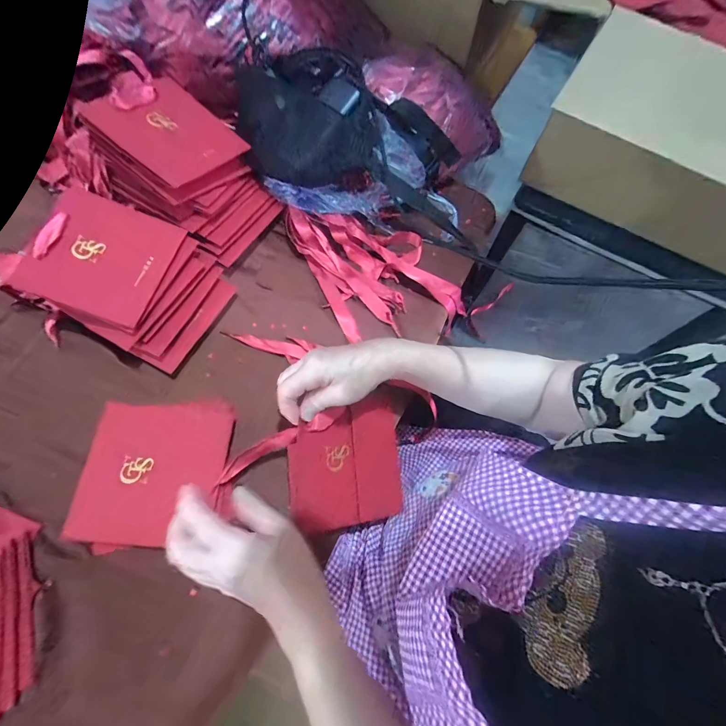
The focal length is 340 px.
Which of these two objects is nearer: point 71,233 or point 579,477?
point 579,477

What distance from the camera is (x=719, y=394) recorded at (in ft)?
0.716

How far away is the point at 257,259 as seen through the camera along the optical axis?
0.496 metres

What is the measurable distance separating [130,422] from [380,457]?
28.4cm

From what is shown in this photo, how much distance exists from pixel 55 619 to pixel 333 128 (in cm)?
63.5

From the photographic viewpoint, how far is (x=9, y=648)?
303 millimetres

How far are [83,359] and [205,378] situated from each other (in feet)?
0.517

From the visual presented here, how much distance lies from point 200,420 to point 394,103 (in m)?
0.484

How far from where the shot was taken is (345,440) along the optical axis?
39.0cm

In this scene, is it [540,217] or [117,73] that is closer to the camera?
[117,73]

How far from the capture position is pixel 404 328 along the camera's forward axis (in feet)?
1.608

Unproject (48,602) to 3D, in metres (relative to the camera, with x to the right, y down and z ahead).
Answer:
(-0.310, 0.236, 0.334)

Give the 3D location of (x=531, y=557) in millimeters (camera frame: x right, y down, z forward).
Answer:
(116, 134, 238)

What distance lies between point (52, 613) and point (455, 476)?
17.04 inches

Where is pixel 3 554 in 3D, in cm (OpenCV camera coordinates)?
(-34.0, 18.1, 32.0)

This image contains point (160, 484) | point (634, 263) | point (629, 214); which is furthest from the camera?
point (634, 263)

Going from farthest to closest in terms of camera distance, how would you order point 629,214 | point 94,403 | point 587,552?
point 629,214
point 94,403
point 587,552

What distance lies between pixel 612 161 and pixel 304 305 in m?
0.506

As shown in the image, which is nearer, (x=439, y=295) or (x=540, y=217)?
(x=439, y=295)

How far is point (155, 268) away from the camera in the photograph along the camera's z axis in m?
0.414

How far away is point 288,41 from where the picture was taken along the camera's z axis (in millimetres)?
539

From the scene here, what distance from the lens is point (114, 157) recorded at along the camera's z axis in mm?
422

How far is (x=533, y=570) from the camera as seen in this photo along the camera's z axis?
224 mm
